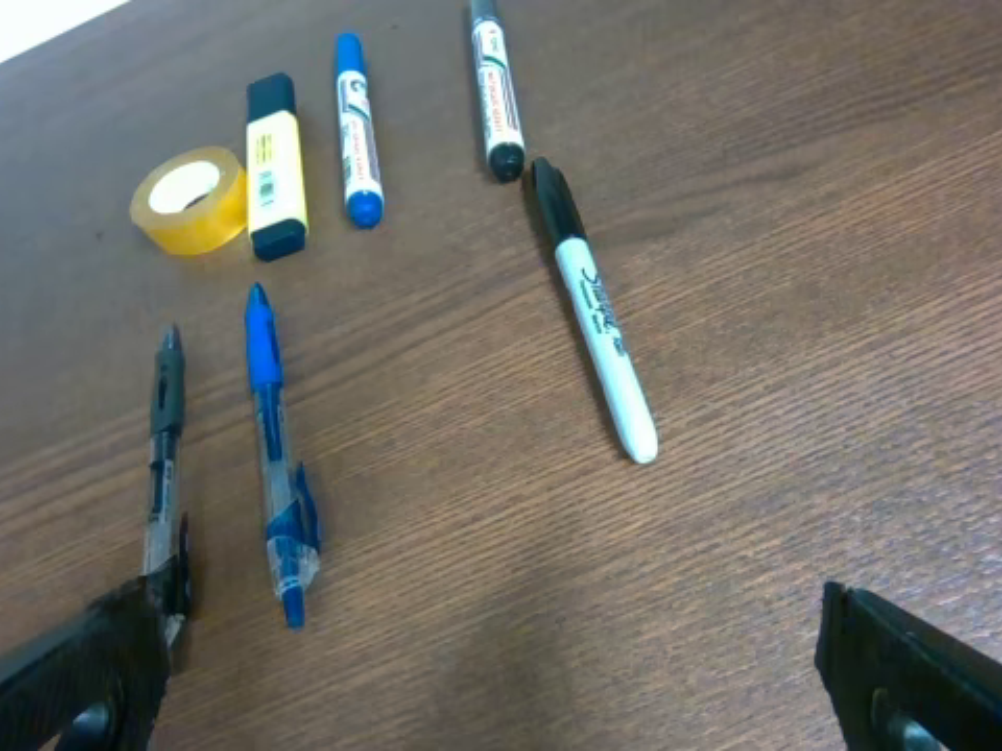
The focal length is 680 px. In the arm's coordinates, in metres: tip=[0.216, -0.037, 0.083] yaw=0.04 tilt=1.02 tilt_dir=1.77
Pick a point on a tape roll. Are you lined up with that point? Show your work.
Tape roll: at (186, 207)
Going straight down, the gripper lands at: (594, 705)
Error right in the picture ≈ -0.171 m
Error up in the picture ≈ 0.208 m
Picture right, in the arm's axes = (cos(yaw), sin(yaw)) = (cos(0.04), sin(0.04)) = (0.999, 0.040)
Picture up, in the arm's axes = (-sin(yaw), cos(yaw)) = (-0.040, 0.999)
Move = error right · picture right + error up · picture up = -0.171 · (0.999, 0.040) + 0.208 · (-0.040, 0.999) = (-0.179, 0.201) m
Target = tip + move = (0.216, -0.037) + (-0.179, 0.201) = (0.037, 0.164) m
Distance to move = √((-0.179)² + 0.201²) = 0.269 m
Lined up (within 0.02 m)? 0.269 ≥ 0.02, so no
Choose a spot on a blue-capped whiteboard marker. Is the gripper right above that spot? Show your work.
Blue-capped whiteboard marker: at (364, 195)
Going straight down, the gripper lands at: (594, 705)
Error right in the picture ≈ -0.082 m
Error up in the picture ≈ 0.194 m
Picture right, in the arm's axes = (cos(yaw), sin(yaw)) = (cos(0.04), sin(0.04)) = (0.999, 0.040)
Picture up, in the arm's axes = (-sin(yaw), cos(yaw)) = (-0.040, 0.999)
Move = error right · picture right + error up · picture up = -0.082 · (0.999, 0.040) + 0.194 · (-0.040, 0.999) = (-0.090, 0.191) m
Target = tip + move = (0.216, -0.037) + (-0.090, 0.191) = (0.126, 0.154) m
Distance to move = √((-0.090)² + 0.191²) = 0.211 m
Lined up (within 0.02 m)? 0.211 ≥ 0.02, so no
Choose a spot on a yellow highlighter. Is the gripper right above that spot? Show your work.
Yellow highlighter: at (276, 209)
Going straight down, the gripper lands at: (594, 705)
Error right in the picture ≈ -0.122 m
Error up in the picture ≈ 0.194 m
Picture right, in the arm's axes = (cos(yaw), sin(yaw)) = (cos(0.04), sin(0.04)) = (0.999, 0.040)
Picture up, in the arm's axes = (-sin(yaw), cos(yaw)) = (-0.040, 0.999)
Move = error right · picture right + error up · picture up = -0.122 · (0.999, 0.040) + 0.194 · (-0.040, 0.999) = (-0.130, 0.189) m
Target = tip + move = (0.216, -0.037) + (-0.130, 0.189) = (0.086, 0.152) m
Distance to move = √((-0.130)² + 0.189²) = 0.229 m
Lined up (within 0.02 m)? 0.229 ≥ 0.02, so no
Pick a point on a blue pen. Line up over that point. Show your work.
Blue pen: at (289, 507)
Going straight down, the gripper lands at: (594, 705)
Error right in the picture ≈ -0.094 m
Error up in the picture ≈ 0.059 m
Picture right, in the arm's axes = (cos(yaw), sin(yaw)) = (cos(0.04), sin(0.04)) = (0.999, 0.040)
Picture up, in the arm's axes = (-sin(yaw), cos(yaw)) = (-0.040, 0.999)
Move = error right · picture right + error up · picture up = -0.094 · (0.999, 0.040) + 0.059 · (-0.040, 0.999) = (-0.096, 0.055) m
Target = tip + move = (0.216, -0.037) + (-0.096, 0.055) = (0.120, 0.018) m
Distance to move = √((-0.096)² + 0.055²) = 0.111 m
Lined up to begin with (within 0.02 m)? 0.111 ≥ 0.02, so no
